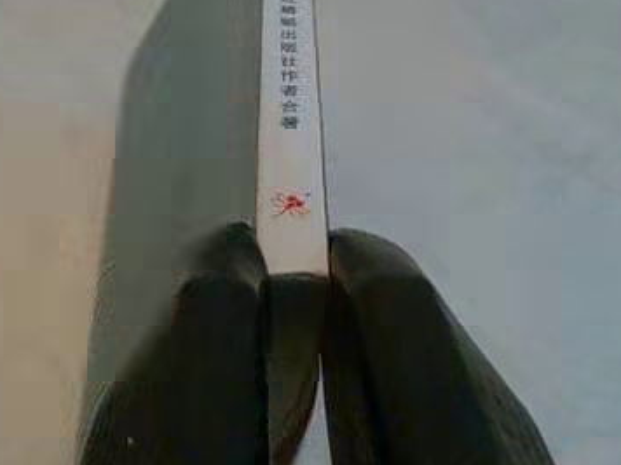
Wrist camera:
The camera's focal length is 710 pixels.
Is it the point at [374, 63] or the point at [531, 340] that's closer to the camera?

The point at [531, 340]

Between the thin book at [269, 82] and the point at [374, 63], how far is it?

~31.7 centimetres

What depth does the camera see the thin book at [269, 82] at?

~12.0 centimetres

Give the 3D distance separating the point at [531, 340] and the point at [252, 159].

~22.3 centimetres

Distance from the point at [536, 20] to the point at [560, 87]?

~8.5 centimetres

what depth is the point at [501, 255] at

~33.3 centimetres

Camera distance of the point at [536, 20]?

~50.4 centimetres

